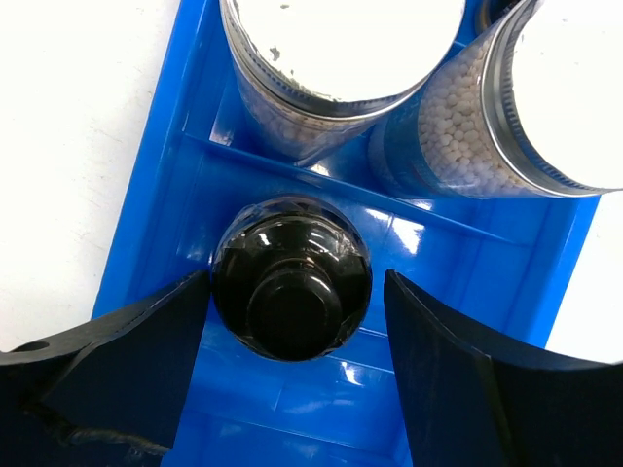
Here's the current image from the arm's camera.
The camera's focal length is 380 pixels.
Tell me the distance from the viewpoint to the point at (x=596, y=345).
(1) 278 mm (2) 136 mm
(1)
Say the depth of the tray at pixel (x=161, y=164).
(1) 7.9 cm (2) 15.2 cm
(2)
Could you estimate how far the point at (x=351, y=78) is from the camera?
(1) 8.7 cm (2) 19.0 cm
(1)
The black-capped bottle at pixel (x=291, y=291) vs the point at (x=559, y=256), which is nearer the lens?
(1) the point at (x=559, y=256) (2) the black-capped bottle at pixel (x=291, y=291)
(2)
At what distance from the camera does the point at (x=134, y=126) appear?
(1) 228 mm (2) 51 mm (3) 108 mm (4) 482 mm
(1)
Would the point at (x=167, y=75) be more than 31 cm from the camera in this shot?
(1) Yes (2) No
(2)
